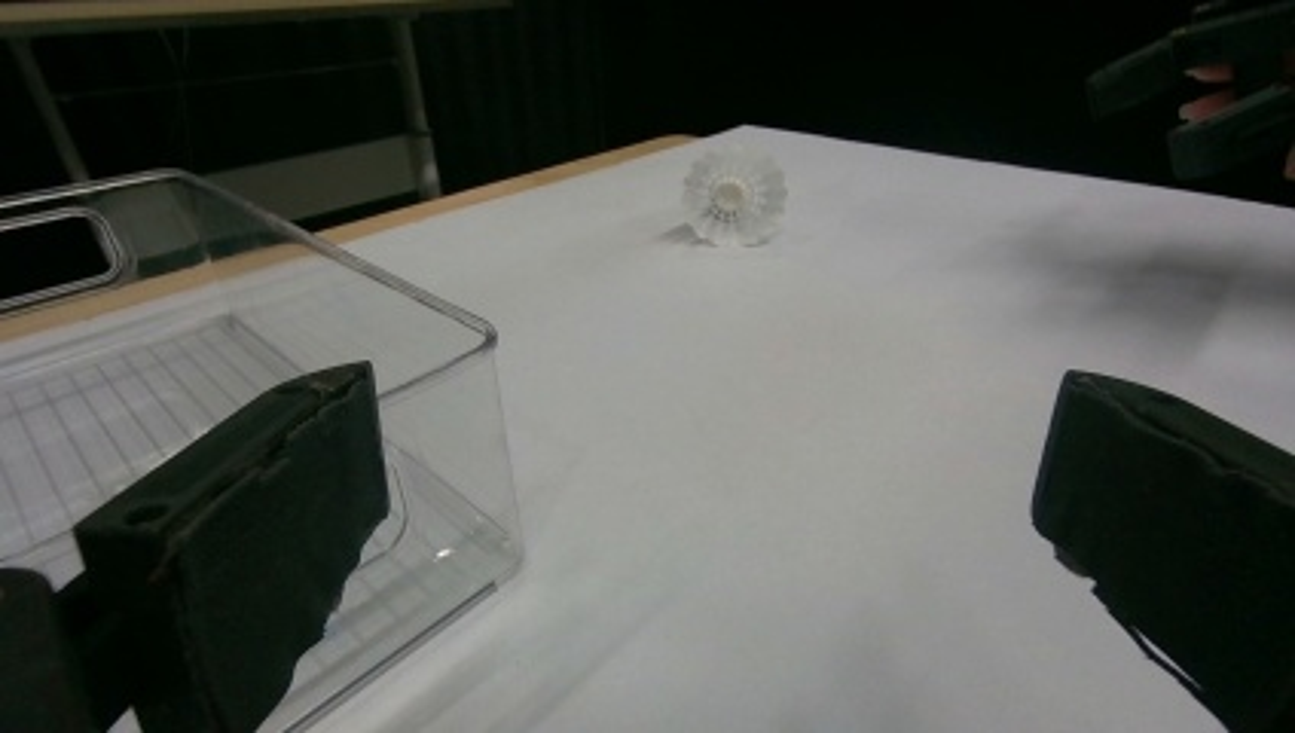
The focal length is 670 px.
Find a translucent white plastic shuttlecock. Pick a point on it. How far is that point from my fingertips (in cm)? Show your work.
Where the fingertips would meet: pixel (704, 411), depth ≈ 11.4 cm
Translucent white plastic shuttlecock: pixel (734, 190), depth ≈ 41.8 cm
Ahead = object depth - fingertip depth = 41.8 - 11.4 = 30.4 cm
Right of the fingertips ≈ 4.5 cm
Down from the fingertips ≈ -11.9 cm
Distance = sqrt(ahead^2 + right^2 + down^2) = sqrt(30.4^2 + 4.5^2 + (-11.9)^2) = 33.0 cm
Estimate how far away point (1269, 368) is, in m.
0.292
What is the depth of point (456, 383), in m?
0.154
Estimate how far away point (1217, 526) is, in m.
0.062
